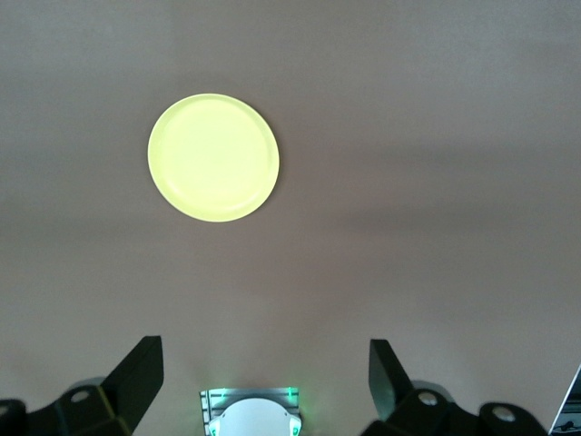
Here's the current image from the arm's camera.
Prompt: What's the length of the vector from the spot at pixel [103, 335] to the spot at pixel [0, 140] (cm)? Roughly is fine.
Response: 35 centimeters.

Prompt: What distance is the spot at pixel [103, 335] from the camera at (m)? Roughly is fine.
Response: 0.63 meters.

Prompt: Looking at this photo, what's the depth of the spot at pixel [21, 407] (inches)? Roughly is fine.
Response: 4 inches.

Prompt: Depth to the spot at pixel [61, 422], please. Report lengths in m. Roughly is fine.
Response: 0.09 meters.

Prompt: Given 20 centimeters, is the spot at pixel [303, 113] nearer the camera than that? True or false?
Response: False.

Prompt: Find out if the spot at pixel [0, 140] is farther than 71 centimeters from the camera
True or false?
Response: False.

